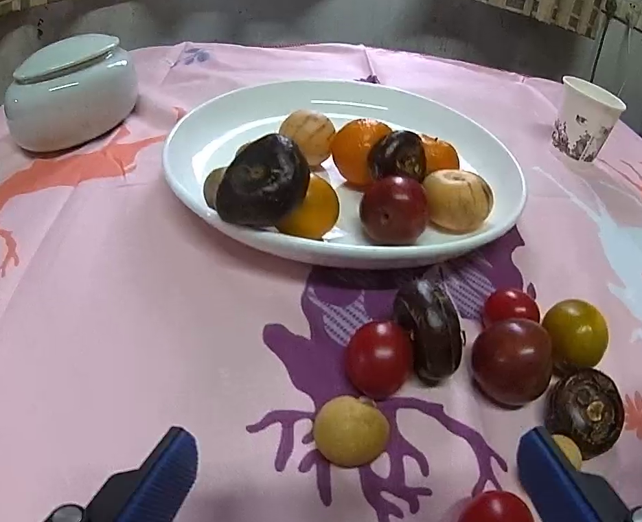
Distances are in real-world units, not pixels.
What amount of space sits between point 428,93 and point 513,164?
193 mm

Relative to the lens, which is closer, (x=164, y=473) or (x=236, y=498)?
(x=164, y=473)

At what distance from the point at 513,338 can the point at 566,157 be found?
1.009 feet

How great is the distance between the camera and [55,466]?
0.448ft

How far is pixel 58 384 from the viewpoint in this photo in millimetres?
164

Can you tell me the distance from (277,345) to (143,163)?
19.7 centimetres

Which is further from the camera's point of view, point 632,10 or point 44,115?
point 632,10

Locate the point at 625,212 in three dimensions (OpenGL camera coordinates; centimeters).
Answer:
(28.3, 5.5, -32.1)

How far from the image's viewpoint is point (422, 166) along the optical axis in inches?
10.24

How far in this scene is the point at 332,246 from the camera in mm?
195

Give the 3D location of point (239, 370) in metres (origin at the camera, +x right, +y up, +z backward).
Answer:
(-0.037, -0.048, -0.181)

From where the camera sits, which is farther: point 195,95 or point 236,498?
point 195,95

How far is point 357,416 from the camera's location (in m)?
0.147

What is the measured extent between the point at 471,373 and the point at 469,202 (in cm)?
10.3

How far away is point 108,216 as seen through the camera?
0.253m

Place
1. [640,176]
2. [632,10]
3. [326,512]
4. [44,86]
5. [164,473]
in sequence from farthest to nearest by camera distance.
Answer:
[632,10] → [640,176] → [44,86] → [326,512] → [164,473]

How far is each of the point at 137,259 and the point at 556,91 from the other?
618mm

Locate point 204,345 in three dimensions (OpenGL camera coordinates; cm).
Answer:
(-5.5, -3.8, -18.9)

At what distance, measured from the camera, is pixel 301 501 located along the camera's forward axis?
14.1 centimetres

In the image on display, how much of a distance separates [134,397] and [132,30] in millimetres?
998

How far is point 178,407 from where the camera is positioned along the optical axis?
165mm

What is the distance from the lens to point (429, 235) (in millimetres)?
254

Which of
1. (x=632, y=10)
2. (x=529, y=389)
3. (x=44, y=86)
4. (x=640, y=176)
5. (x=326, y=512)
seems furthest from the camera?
(x=632, y=10)
